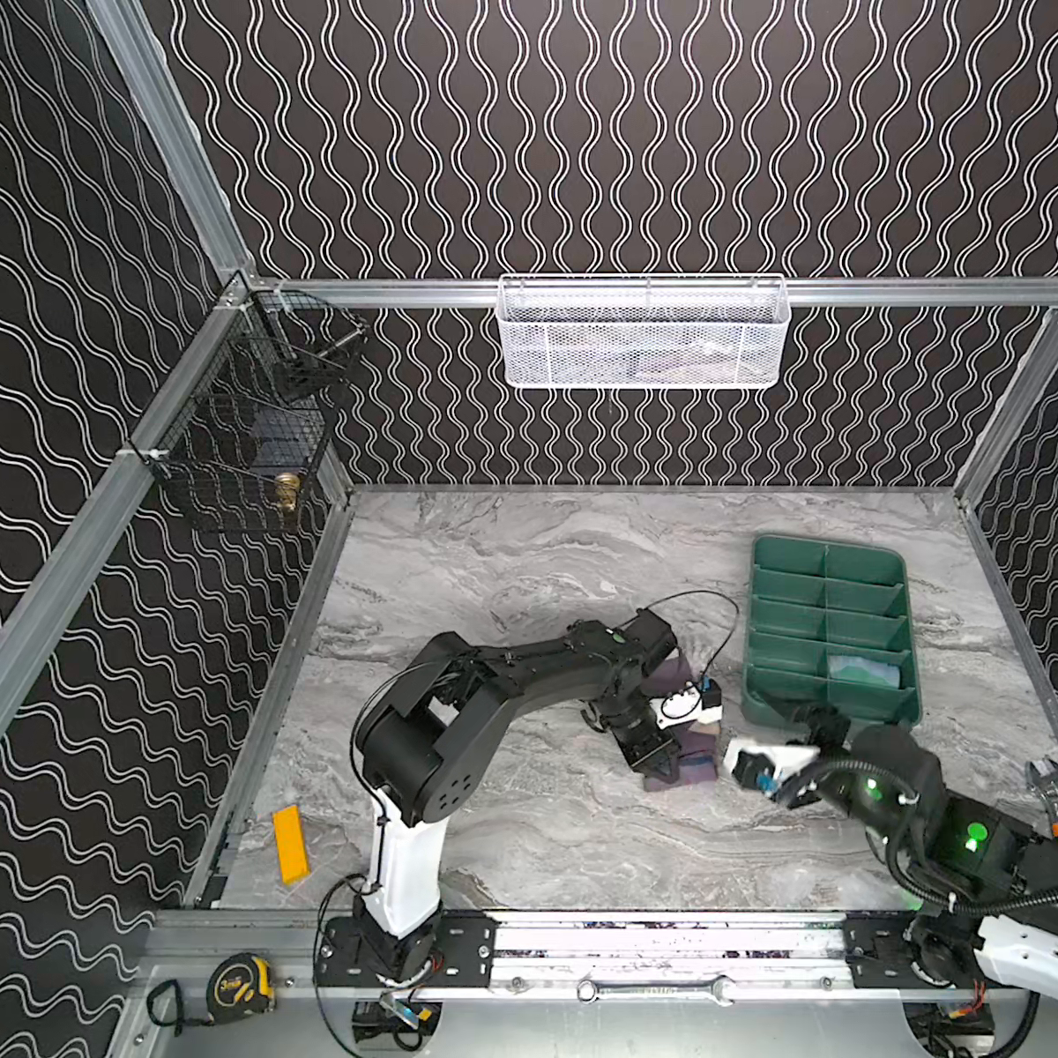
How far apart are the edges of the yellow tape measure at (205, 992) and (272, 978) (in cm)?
6.8
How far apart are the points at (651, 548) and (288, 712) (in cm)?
62.0
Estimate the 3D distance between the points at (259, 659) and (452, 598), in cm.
30.2
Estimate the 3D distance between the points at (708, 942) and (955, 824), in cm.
34.4
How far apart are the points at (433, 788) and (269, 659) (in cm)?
67.9
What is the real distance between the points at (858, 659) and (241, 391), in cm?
97.5
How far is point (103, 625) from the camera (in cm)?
69.4
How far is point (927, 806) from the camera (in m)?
0.554
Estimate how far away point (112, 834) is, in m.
0.712
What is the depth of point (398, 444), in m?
1.202
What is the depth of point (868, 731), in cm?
59.3
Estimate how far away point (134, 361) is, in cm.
74.2
